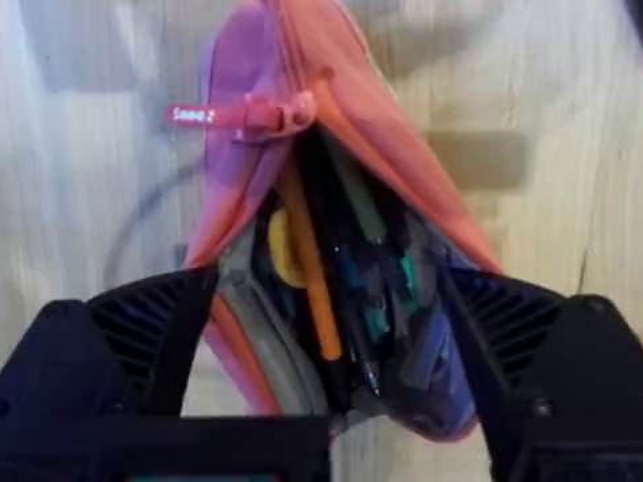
Q1. Can you see whether the spot at pixel column 346, row 271 or the spot at pixel column 172, row 222 is farther from the camera?
A1. the spot at pixel column 172, row 222

Q2. Estimate the camera's range to the spot at pixel column 3, row 196. Measure in centimeters.
A2. 27.2 cm

Q3. Determine whether the pink bag at column 331, row 159 or the spot at pixel column 406, row 441 is closer to the camera.
A3. the pink bag at column 331, row 159

Q4. Work out how far the spot at pixel column 361, row 90 is from the camera's viewpoint. Measure in centimeters.
A4. 20.1 cm

Q5. What is the distance between the camera and the spot at pixel column 264, row 382 (centimeters)?
A5. 22.1 cm

